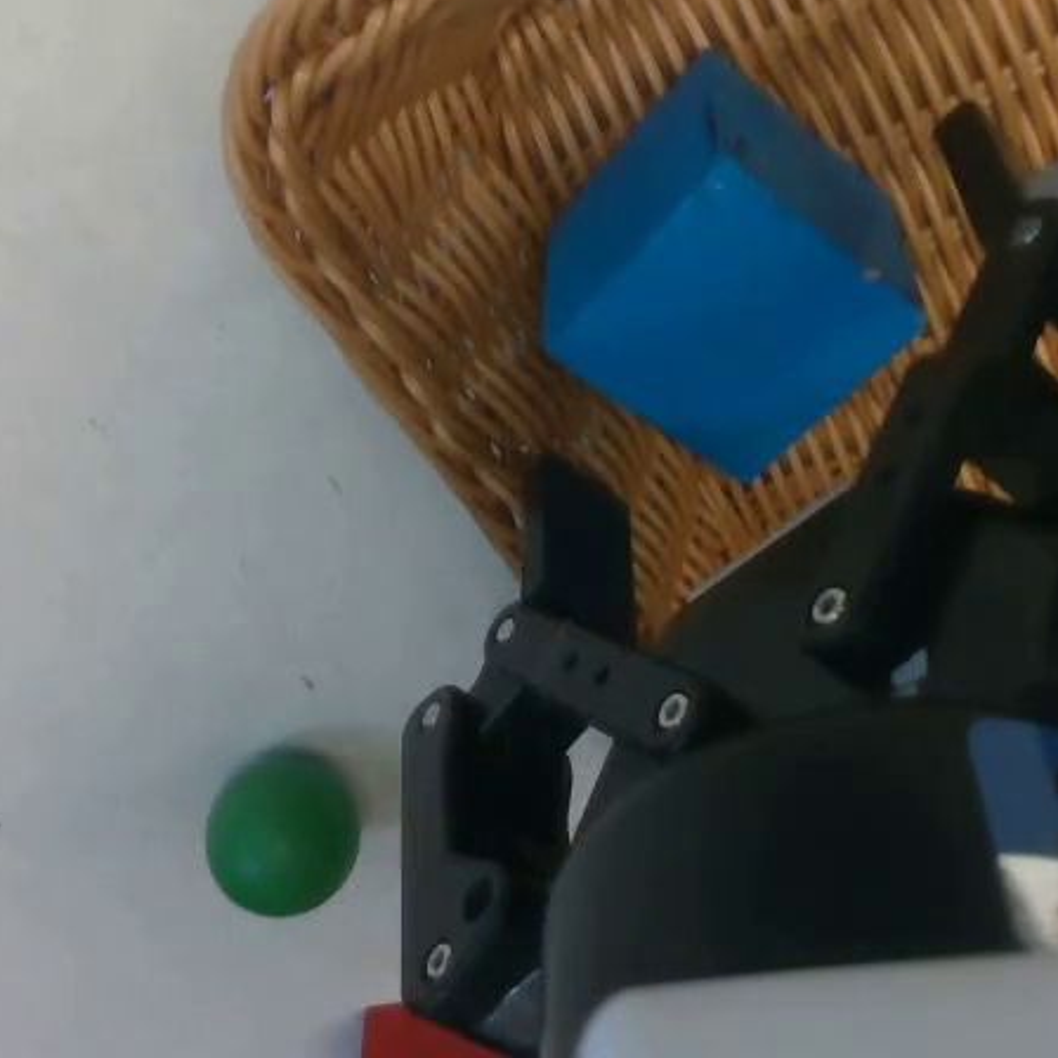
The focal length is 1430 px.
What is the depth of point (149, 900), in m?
0.46
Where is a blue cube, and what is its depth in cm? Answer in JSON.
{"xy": [723, 265], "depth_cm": 24.2}
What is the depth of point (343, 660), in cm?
39.7
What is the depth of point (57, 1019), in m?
0.49
